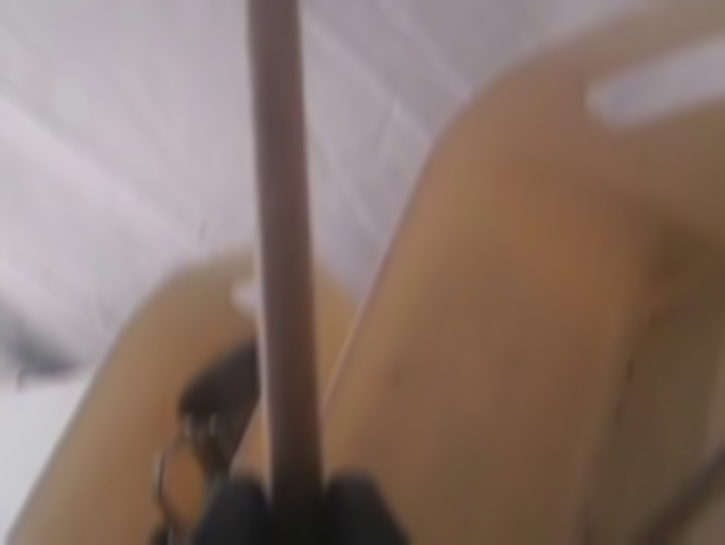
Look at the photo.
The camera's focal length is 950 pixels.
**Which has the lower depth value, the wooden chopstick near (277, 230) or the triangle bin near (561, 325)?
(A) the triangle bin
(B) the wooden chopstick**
(B)

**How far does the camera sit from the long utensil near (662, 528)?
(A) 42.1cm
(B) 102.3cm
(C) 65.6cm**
(A)

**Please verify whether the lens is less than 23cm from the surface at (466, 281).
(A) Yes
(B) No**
(B)

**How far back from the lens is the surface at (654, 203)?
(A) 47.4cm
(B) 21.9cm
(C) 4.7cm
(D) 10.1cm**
(A)

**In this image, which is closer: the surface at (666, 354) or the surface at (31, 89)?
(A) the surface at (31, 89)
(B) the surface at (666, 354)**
(B)

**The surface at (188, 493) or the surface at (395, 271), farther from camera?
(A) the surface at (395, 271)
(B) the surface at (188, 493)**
(B)

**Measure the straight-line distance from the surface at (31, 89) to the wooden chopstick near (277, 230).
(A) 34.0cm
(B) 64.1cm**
(B)

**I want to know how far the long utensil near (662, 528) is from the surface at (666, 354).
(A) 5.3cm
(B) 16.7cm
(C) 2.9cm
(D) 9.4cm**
(D)

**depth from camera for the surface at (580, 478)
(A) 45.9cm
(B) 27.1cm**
(A)

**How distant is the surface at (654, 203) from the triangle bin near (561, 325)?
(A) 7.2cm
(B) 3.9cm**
(A)

